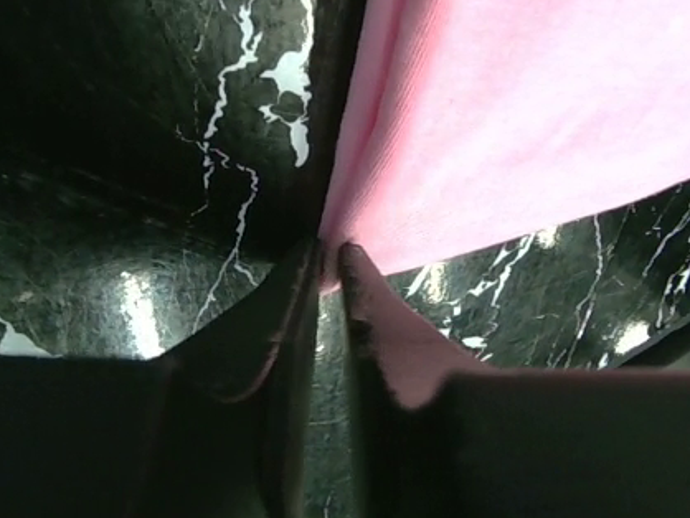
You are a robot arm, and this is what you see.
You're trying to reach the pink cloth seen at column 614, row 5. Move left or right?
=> right
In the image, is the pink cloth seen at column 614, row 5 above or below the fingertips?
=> above
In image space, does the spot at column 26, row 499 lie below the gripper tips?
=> yes
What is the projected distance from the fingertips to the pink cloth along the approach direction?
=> approximately 45 millimeters
